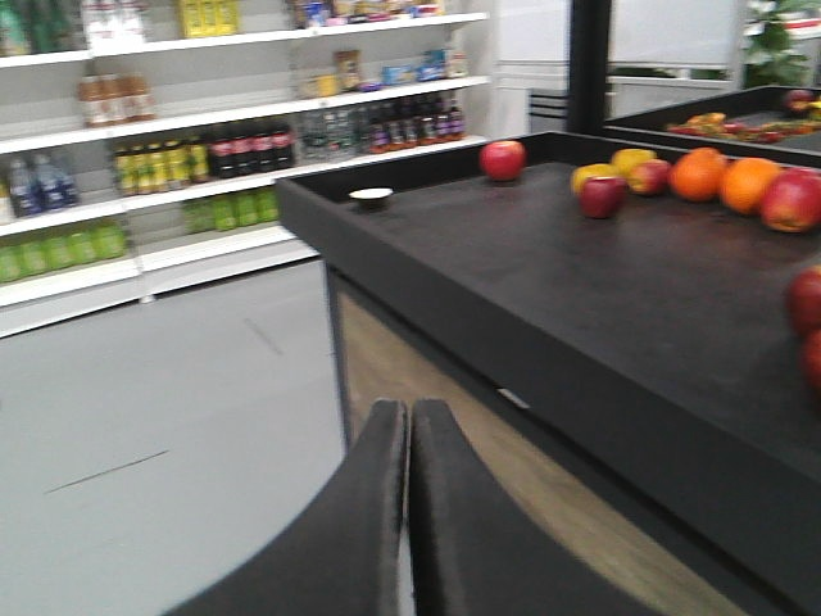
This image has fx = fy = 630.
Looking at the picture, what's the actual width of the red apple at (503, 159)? Around 0.10 m across.
